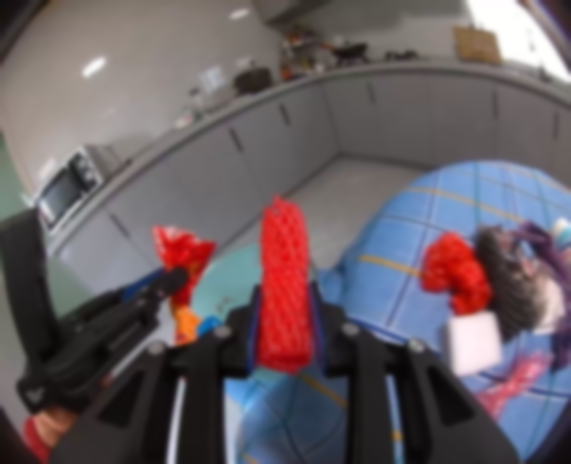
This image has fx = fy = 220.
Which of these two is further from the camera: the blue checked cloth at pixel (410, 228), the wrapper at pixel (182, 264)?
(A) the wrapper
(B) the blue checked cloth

B

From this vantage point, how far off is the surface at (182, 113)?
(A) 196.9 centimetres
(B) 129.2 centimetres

B

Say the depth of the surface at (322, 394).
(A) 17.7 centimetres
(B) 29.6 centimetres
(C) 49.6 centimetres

A

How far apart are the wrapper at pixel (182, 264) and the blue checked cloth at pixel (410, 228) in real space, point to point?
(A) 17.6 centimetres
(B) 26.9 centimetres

B

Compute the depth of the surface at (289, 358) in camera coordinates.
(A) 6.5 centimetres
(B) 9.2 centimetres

B

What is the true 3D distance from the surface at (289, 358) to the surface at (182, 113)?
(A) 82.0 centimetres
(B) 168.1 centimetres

B

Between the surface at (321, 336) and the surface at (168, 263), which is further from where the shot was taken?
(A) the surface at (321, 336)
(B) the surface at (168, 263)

B

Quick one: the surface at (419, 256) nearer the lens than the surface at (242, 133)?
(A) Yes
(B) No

A

